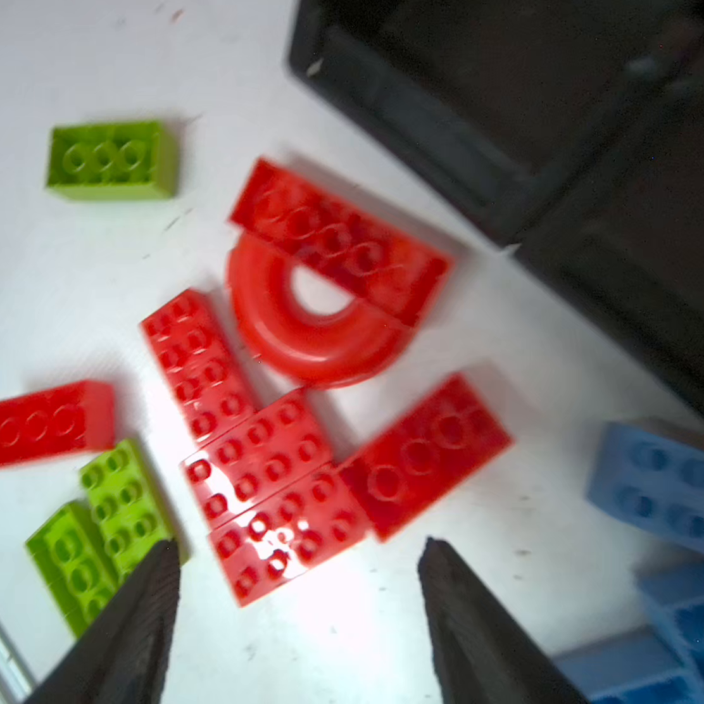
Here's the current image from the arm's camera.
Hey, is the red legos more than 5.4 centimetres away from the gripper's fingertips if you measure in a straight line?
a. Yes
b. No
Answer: a. Yes
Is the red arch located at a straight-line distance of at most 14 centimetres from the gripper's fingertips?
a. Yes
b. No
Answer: a. Yes
